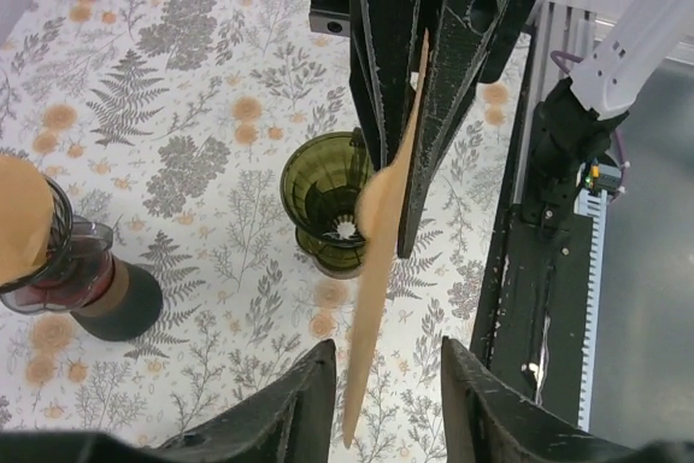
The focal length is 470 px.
The axial distance from the jaws to the tan paper coffee filter seen at (25,193) is 194 mm.
To line up with the tan paper coffee filter seen at (25,193), the gripper must shift left.
